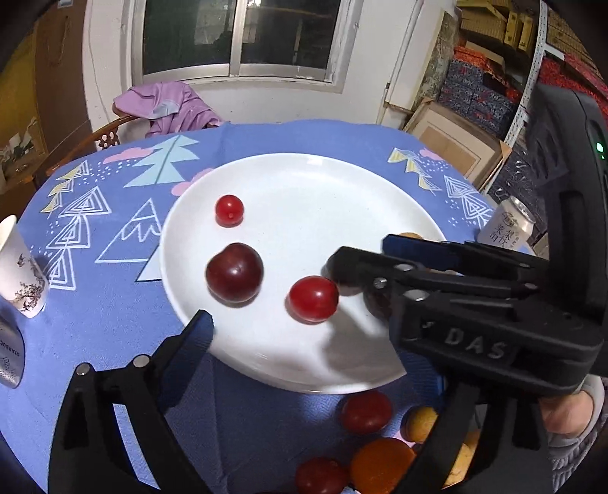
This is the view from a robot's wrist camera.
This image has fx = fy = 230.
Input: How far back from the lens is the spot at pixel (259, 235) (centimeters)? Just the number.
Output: 21.1
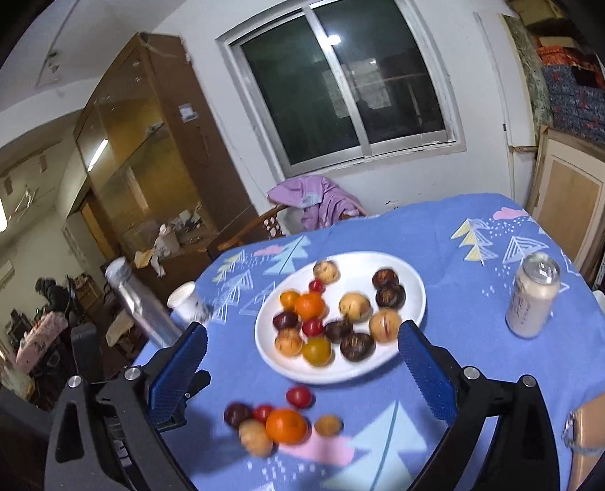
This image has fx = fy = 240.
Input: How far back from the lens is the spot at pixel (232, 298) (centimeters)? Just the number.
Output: 51.4
